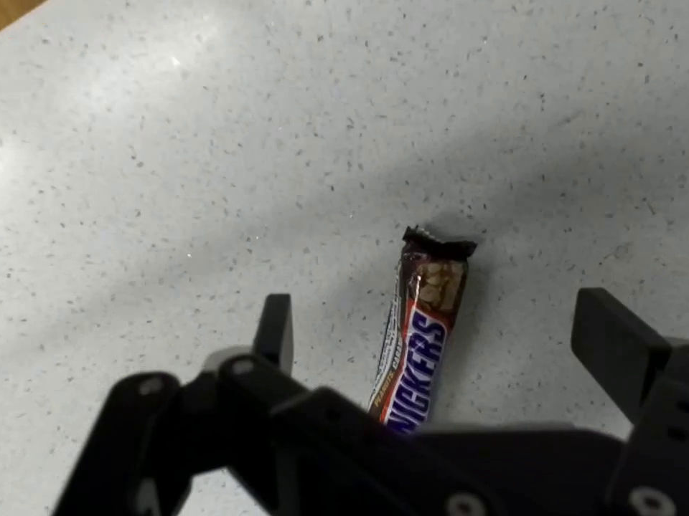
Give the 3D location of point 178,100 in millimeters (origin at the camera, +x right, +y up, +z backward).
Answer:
(-76, 72, -237)

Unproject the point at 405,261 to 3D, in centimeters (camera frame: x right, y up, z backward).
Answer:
(2.8, -0.1, -24.1)

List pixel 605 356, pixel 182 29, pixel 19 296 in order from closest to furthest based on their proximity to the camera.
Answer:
1. pixel 605 356
2. pixel 182 29
3. pixel 19 296

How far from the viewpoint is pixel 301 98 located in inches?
9.38

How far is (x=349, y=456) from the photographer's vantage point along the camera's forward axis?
8.0 centimetres

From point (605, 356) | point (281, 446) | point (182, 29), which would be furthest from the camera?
point (182, 29)

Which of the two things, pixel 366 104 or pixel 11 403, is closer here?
pixel 366 104

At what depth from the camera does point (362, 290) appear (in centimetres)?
26.2

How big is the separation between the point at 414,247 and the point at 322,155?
6.1 centimetres

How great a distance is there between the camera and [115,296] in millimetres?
259

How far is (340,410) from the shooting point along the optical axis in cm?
9.1

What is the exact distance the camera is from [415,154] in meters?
0.25

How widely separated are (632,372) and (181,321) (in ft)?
0.67

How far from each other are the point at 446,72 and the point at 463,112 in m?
0.02

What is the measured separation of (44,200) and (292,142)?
121mm

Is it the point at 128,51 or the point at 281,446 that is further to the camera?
the point at 128,51

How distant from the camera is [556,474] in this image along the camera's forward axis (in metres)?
0.09

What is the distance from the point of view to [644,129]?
0.25 m

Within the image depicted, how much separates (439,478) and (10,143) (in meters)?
0.25

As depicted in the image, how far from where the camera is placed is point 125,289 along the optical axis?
0.26m

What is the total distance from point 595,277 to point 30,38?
28.7 cm

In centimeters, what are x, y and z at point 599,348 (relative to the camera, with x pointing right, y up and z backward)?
(6.9, -2.5, -14.4)

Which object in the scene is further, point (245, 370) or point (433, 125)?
point (433, 125)
